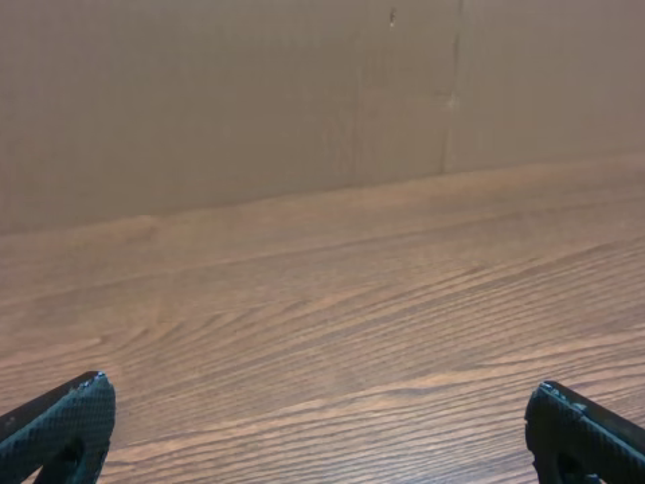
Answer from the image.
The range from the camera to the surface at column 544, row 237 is 50 cm.
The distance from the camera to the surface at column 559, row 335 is 36 cm.
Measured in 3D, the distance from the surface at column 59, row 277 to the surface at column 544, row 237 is 54 cm.
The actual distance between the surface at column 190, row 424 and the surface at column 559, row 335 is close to 30 cm.
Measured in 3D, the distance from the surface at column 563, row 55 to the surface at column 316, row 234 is 46 cm.
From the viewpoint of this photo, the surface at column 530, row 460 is 26 cm away.
